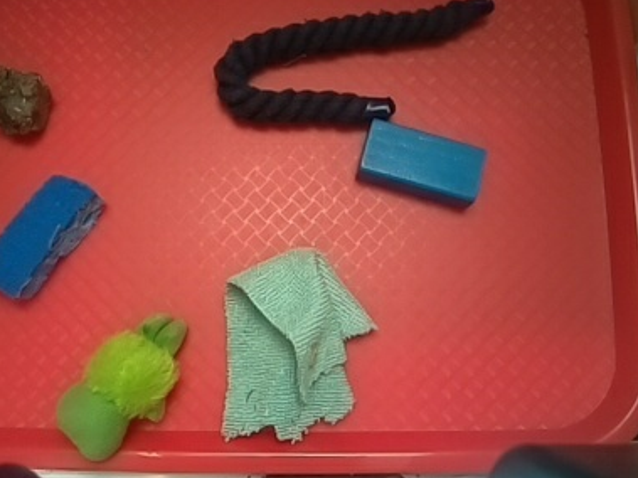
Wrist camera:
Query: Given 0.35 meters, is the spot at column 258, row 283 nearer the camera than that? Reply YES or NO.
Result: YES
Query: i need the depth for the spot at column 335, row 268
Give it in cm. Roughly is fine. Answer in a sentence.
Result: The depth of the spot at column 335, row 268 is 29 centimeters.
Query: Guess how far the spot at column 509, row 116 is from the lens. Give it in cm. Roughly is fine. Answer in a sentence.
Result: From the viewpoint of this photo, the spot at column 509, row 116 is 32 centimeters away.
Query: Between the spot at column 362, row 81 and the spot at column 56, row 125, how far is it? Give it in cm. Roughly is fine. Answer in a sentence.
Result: Between the spot at column 56, row 125 and the spot at column 362, row 81, the distance is 17 centimeters.
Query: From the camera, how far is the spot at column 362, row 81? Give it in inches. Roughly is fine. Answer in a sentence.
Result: The spot at column 362, row 81 lies at roughly 13 inches from the camera.
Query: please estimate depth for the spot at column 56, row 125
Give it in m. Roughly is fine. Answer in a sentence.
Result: The spot at column 56, row 125 has a depth from the camera of 0.30 meters.
